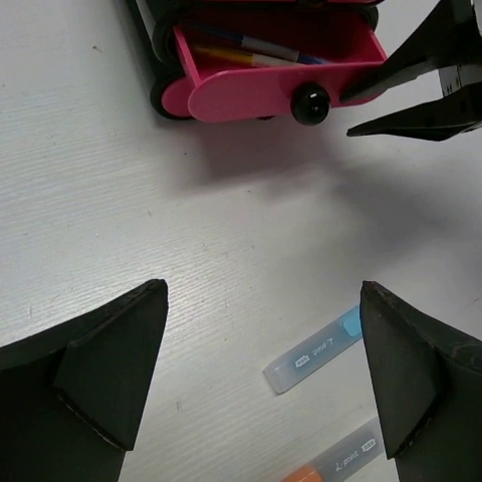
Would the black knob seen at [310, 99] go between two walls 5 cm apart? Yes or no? Yes.
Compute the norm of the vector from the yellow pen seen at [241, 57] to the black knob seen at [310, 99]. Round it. About 7 cm.
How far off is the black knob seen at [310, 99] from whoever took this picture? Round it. About 29 cm from the camera.
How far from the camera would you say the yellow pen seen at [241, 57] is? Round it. Somewhere near 31 cm.
